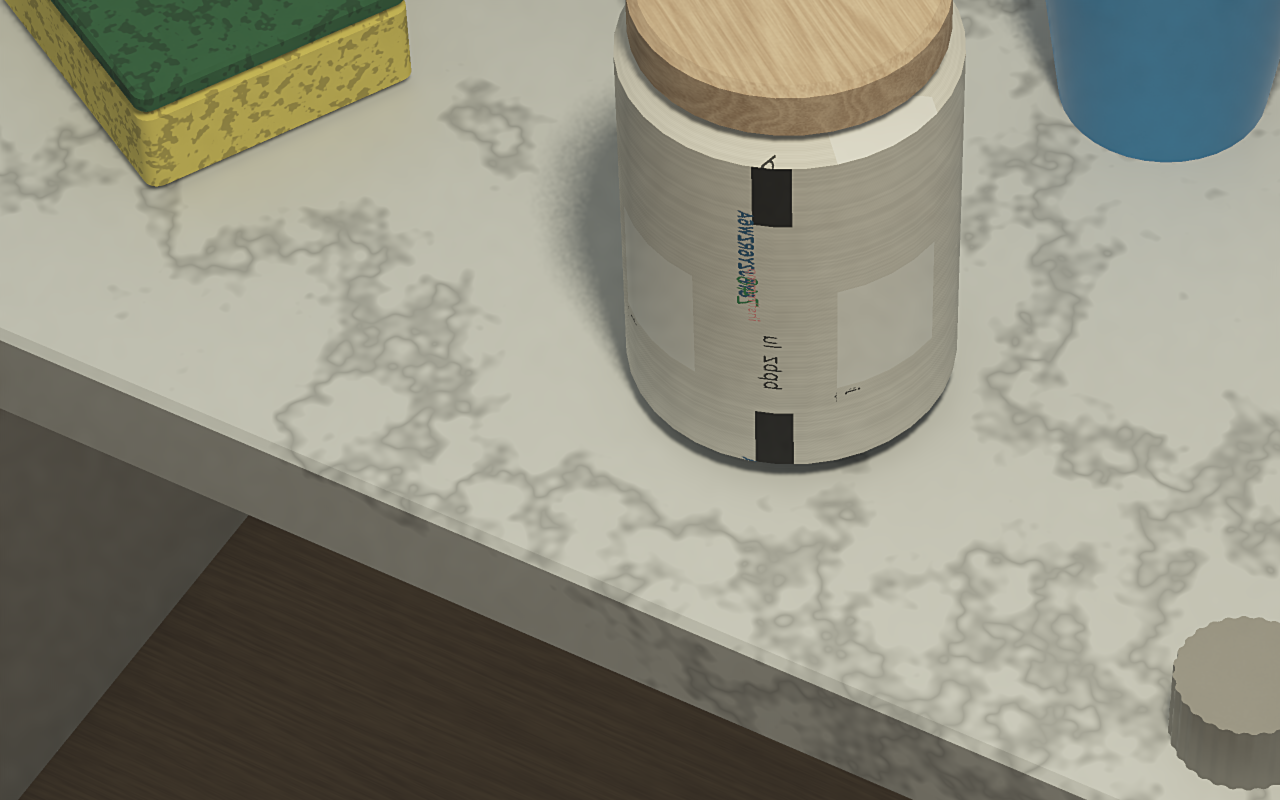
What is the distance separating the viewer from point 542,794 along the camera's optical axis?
6.167 feet

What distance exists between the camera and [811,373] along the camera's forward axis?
1.085 metres

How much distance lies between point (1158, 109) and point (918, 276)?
11.0 centimetres

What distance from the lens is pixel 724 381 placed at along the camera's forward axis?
3.582 ft

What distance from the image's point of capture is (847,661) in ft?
3.532

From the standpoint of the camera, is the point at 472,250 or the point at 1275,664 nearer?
the point at 1275,664

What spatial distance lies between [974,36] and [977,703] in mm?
209

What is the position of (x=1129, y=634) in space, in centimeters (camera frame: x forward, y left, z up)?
(107.9, -10.8, -5.2)

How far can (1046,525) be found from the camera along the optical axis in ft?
3.613

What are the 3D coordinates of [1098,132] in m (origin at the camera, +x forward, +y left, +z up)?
(1.177, -0.110, 0.064)

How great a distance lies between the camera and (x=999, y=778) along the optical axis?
1.063m

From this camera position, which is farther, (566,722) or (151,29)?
(566,722)

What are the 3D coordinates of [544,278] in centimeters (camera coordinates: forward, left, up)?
(115.7, 2.3, 2.9)

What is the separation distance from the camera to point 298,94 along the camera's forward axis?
1183mm

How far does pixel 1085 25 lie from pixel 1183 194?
0.168ft

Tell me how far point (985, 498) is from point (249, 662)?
856 mm

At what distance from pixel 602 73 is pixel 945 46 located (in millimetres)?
172

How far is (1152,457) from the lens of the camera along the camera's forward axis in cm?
111.4

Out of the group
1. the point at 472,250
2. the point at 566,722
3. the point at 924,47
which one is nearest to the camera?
the point at 924,47

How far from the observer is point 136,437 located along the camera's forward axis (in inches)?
45.24

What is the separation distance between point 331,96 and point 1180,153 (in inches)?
8.09

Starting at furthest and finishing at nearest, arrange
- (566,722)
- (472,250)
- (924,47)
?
(566,722), (472,250), (924,47)
